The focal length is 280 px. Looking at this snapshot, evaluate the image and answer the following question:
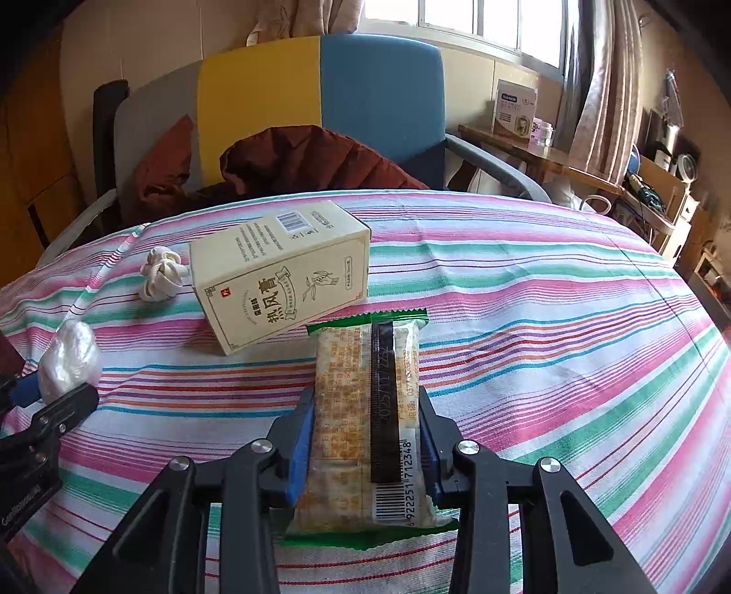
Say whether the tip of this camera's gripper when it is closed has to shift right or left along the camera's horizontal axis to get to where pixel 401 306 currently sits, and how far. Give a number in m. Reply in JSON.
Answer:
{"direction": "right", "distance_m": 0.023}

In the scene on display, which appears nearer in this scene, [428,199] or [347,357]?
[347,357]

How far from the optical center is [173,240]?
23.5 centimetres

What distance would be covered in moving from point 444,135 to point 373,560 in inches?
36.92

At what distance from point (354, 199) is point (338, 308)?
173 mm

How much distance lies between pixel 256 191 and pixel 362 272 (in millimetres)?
385

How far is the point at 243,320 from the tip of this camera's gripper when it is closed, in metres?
0.073

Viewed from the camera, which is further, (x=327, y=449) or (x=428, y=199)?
(x=428, y=199)

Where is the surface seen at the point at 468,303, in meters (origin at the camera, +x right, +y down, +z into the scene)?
(0.070, -0.011, 0.179)

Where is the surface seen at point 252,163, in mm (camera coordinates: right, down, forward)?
(-191, -268, 402)

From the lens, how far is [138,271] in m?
0.200

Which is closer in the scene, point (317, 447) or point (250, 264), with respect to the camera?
point (317, 447)

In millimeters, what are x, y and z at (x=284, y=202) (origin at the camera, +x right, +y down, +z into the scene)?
(-88, -130, 285)

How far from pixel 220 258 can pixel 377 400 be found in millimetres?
99

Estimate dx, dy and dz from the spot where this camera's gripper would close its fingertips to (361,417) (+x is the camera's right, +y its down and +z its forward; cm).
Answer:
(-0.2, -0.1, -3.3)

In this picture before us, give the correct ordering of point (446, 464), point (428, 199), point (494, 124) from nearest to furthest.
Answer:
point (446, 464) → point (428, 199) → point (494, 124)

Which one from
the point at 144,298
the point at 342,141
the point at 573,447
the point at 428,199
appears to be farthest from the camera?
the point at 342,141

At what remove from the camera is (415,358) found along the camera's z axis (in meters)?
0.112

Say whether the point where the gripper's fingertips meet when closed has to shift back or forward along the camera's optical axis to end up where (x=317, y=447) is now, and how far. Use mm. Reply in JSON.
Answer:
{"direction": "back", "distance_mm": 38}

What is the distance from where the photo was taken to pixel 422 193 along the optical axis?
0.313 m

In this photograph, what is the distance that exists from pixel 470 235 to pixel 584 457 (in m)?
0.210

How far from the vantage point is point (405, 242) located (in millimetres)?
230

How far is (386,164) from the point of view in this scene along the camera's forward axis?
0.409 m

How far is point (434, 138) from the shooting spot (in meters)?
0.702

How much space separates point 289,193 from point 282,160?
0.062 metres

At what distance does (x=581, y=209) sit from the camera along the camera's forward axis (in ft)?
2.129

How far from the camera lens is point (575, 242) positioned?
0.852ft
